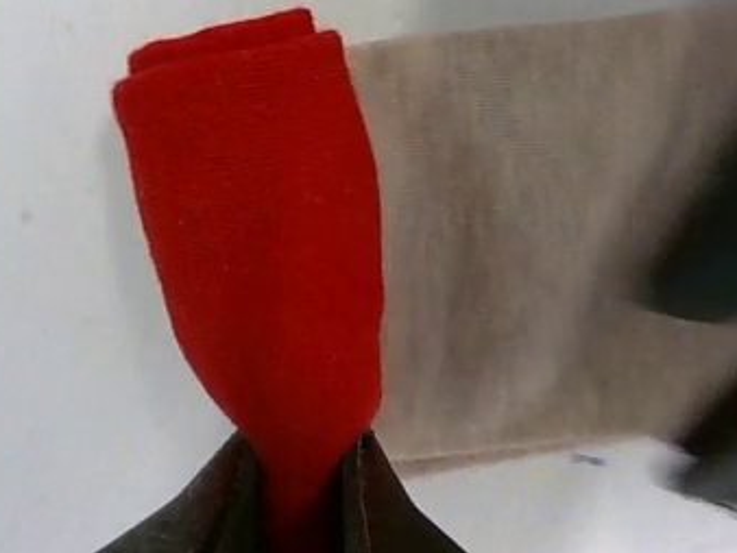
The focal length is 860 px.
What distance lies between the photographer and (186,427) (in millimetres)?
168

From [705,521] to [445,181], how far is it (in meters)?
0.096

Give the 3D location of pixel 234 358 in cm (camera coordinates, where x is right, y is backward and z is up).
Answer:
(-1.9, -12.0, -1.2)

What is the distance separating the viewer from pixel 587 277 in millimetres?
169

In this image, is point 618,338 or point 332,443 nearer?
point 332,443

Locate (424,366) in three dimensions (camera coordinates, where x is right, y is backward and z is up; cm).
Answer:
(1.1, -16.7, -1.8)

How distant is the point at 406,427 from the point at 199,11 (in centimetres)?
8.7

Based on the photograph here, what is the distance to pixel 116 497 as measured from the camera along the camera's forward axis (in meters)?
0.170

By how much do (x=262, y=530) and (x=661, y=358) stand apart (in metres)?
0.093

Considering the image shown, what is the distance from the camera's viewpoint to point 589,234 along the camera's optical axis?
16.7cm

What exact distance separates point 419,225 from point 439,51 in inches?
1.23

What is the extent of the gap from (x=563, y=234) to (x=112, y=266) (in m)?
0.086

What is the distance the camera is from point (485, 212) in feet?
0.535

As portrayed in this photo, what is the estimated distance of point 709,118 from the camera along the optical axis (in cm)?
16.7

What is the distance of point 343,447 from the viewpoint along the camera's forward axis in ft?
0.417

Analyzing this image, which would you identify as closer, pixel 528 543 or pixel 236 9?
pixel 236 9

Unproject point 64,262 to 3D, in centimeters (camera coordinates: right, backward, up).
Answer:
(-5.7, -15.8, 0.3)

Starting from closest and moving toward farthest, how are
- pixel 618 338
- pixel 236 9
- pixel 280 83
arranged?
1. pixel 280 83
2. pixel 236 9
3. pixel 618 338

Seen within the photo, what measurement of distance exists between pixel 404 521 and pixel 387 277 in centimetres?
6.9

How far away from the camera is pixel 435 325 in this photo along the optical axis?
166 mm

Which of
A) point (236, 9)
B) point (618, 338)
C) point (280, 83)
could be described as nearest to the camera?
point (280, 83)

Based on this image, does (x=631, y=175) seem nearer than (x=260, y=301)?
No

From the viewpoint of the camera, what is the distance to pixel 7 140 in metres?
0.152
